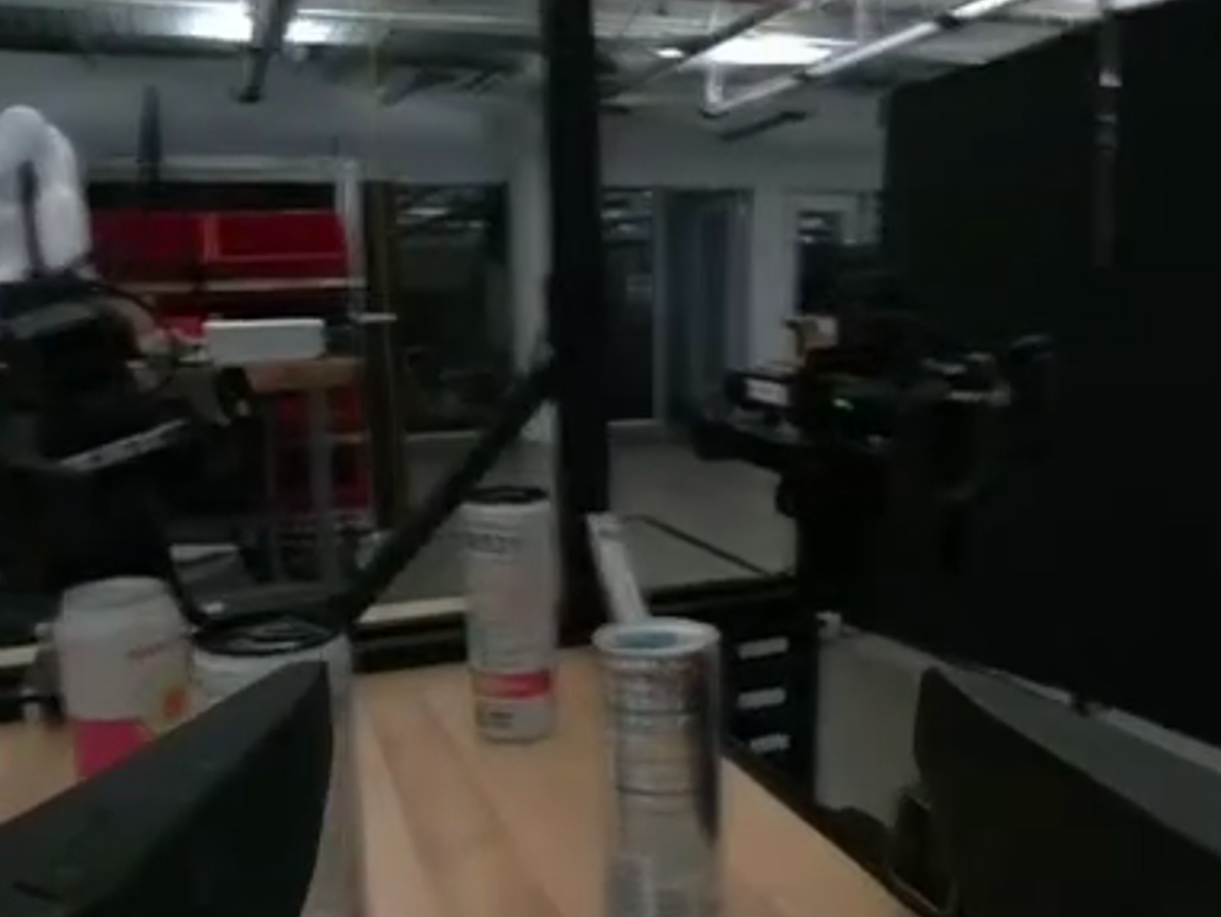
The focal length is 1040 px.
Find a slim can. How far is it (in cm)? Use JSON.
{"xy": [509, 519], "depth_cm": 63.7}
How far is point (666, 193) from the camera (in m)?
4.437
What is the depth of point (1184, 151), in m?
2.632
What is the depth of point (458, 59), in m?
4.673
